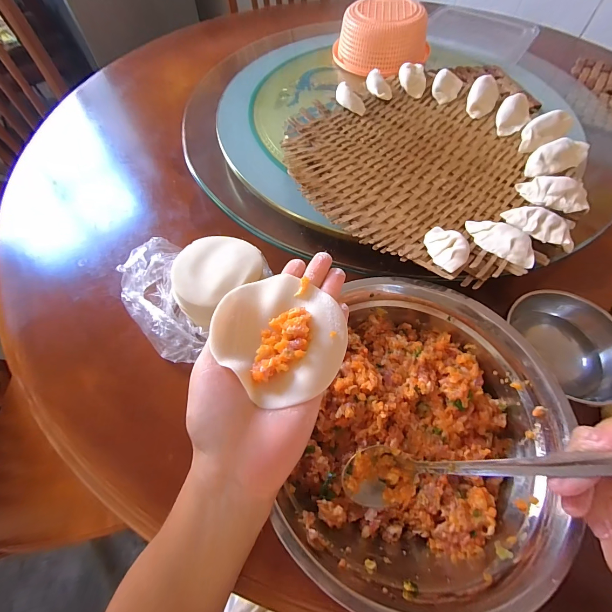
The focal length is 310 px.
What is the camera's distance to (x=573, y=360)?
30.0 cm

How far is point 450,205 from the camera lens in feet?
1.200

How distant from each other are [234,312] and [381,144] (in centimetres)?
36.4

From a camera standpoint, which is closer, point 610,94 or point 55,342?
point 55,342

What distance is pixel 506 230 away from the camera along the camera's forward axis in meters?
0.318

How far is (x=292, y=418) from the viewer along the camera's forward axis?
0.556 feet

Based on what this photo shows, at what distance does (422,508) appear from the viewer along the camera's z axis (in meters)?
0.246

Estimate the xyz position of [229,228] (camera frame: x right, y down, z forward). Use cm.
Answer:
(-10.7, -10.8, 42.7)

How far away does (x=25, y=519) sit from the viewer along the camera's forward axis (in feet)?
1.758

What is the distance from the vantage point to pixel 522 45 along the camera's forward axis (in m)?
0.599

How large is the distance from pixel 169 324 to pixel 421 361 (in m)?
0.255

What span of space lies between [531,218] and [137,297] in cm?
44.3

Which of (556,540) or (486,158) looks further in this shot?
(486,158)

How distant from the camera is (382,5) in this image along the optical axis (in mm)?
515

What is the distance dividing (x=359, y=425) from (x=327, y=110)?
1.471ft

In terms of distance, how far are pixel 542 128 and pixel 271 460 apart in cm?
51.8

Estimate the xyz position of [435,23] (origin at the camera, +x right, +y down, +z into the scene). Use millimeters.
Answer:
(275, -600, 650)

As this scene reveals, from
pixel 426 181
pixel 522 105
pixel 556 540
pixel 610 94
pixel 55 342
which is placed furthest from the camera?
pixel 610 94

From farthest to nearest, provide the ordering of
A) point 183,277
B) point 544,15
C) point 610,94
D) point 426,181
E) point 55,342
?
point 544,15 → point 610,94 → point 426,181 → point 55,342 → point 183,277

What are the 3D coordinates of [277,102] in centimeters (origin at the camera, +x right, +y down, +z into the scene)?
(-4.7, -33.6, 50.5)

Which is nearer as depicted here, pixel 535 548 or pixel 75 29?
pixel 535 548

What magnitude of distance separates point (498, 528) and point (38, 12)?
7.458ft

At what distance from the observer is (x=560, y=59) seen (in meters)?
0.676
